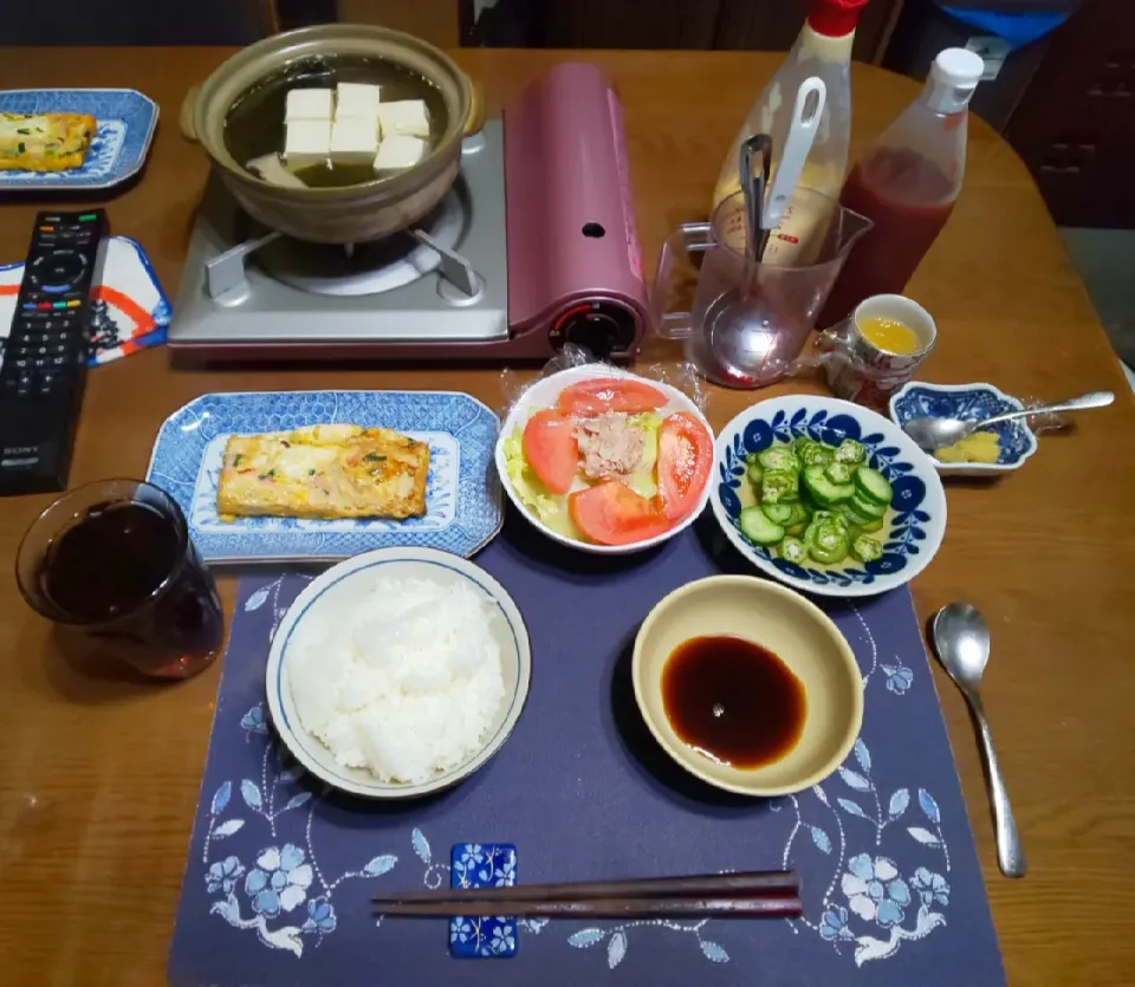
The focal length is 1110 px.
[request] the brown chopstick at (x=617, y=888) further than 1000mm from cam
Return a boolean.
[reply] False
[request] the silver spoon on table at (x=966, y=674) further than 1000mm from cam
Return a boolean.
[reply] False
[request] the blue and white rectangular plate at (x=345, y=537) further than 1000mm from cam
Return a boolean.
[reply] False
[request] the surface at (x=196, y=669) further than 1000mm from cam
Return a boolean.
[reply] False
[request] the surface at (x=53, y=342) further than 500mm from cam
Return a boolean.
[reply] True
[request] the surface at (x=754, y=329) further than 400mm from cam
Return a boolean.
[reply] True
